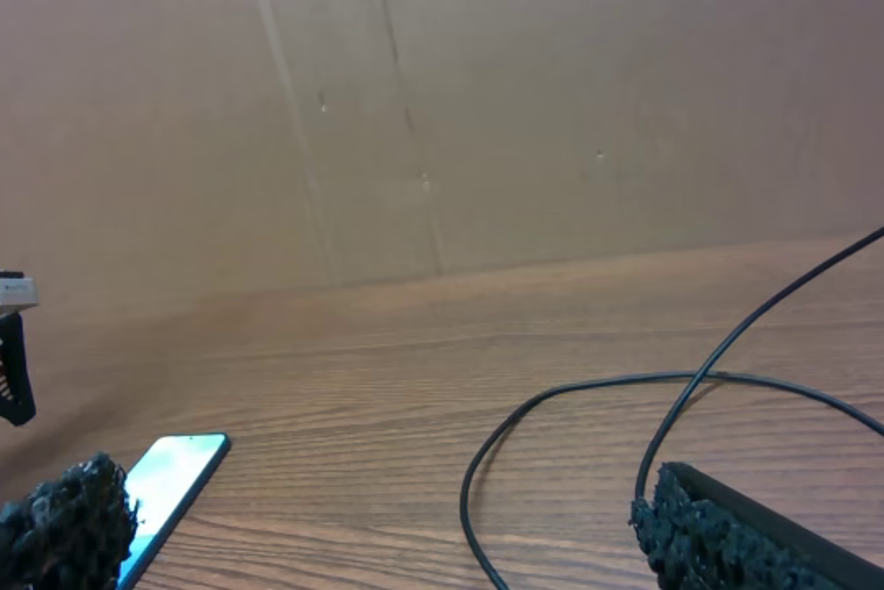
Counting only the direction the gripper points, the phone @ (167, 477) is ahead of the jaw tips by 24.1 centimetres.
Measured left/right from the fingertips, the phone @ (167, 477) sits 18.1 centimetres to the left.
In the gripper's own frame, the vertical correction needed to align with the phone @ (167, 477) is 23.0 centimetres down.
